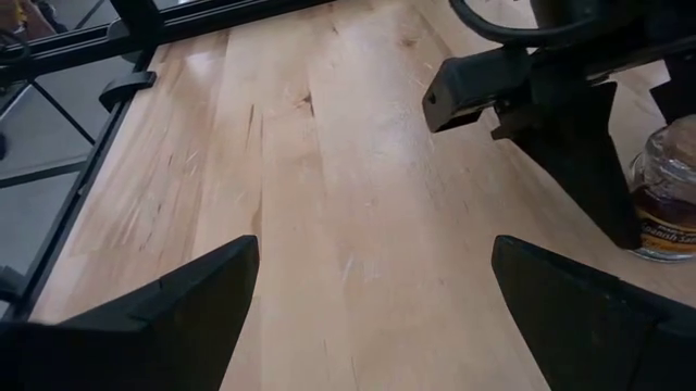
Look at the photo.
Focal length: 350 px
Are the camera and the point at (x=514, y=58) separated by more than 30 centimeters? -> no
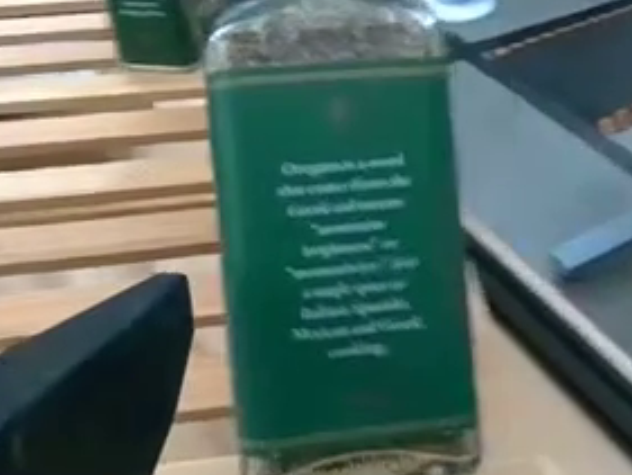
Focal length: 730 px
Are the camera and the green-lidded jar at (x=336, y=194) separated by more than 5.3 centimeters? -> yes
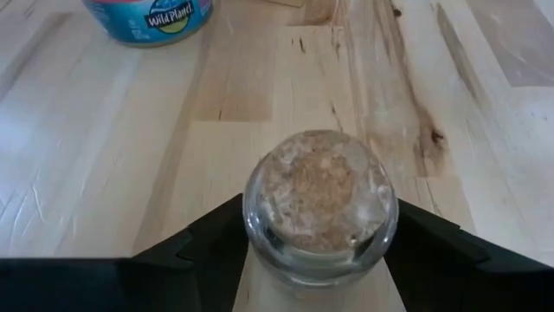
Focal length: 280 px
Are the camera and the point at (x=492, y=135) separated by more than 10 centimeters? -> yes
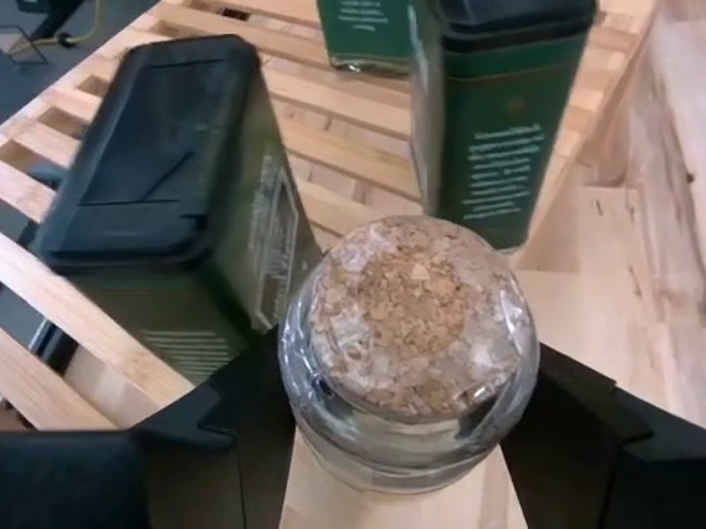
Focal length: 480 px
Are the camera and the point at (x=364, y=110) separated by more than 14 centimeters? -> yes
